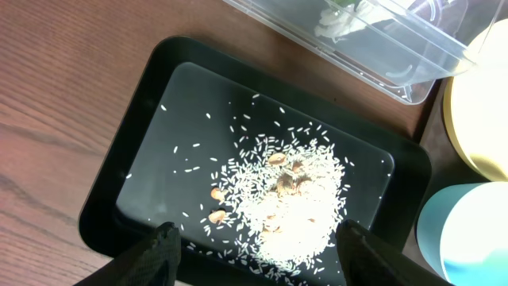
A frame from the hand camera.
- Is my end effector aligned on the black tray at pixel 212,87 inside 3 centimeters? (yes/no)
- No.
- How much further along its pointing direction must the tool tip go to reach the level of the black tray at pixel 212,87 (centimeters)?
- About 17.4 centimeters.
